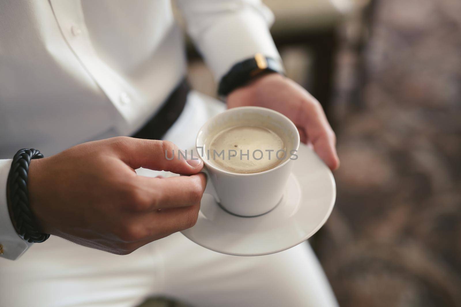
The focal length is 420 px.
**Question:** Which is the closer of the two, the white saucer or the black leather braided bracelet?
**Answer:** the black leather braided bracelet

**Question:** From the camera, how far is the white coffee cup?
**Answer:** 0.324 m

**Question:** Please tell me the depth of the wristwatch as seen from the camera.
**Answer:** 0.443 m

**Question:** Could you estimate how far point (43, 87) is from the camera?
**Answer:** 0.357 m

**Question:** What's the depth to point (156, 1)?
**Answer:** 0.410 m

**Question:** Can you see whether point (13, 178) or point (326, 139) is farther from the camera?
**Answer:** point (326, 139)

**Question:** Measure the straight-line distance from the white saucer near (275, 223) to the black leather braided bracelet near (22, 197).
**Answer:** 0.194 m

